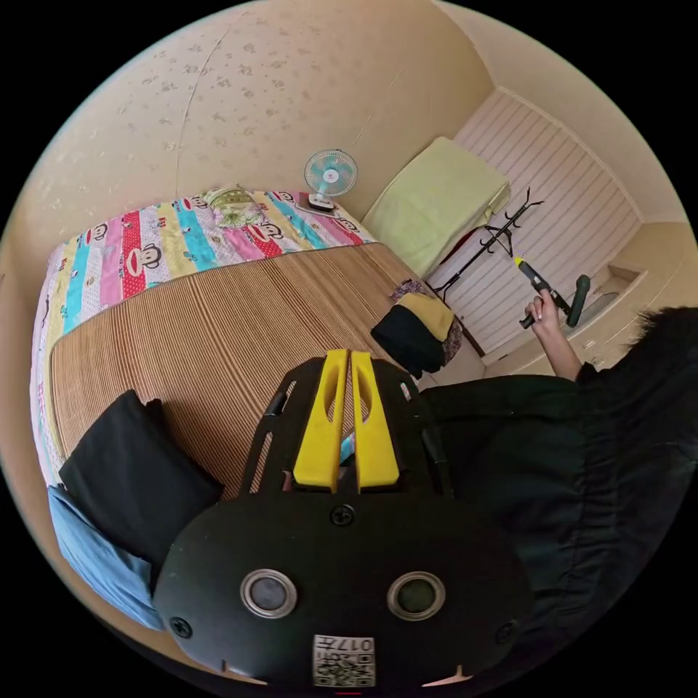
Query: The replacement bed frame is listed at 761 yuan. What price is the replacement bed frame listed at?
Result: 761 yuan
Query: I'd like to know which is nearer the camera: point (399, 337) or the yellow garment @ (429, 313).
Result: point (399, 337)
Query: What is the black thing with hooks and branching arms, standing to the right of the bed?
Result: It looks like a coat rack.
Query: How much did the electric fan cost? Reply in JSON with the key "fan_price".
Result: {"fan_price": "can't tell from the photo"}
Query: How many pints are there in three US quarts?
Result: There are six pints in three US quarts.
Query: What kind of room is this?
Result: A bedroom
